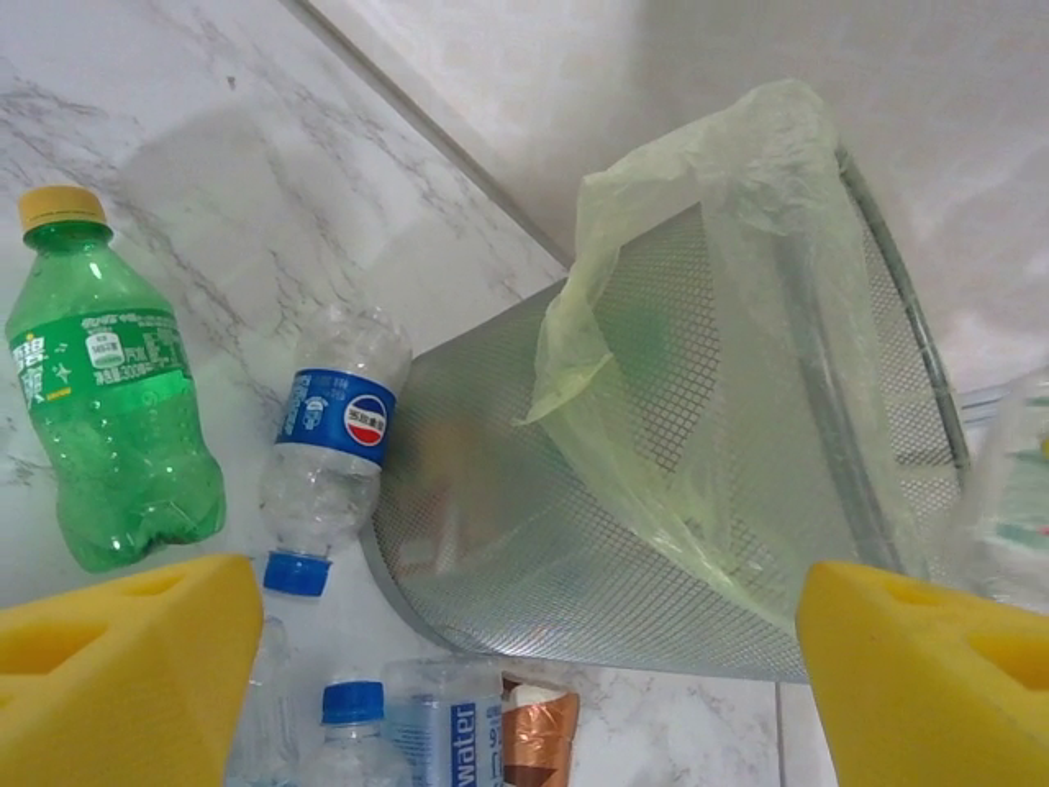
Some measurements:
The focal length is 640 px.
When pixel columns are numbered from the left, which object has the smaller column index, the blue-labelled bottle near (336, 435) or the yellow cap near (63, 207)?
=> The yellow cap
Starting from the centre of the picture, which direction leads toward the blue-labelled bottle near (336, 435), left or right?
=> Left
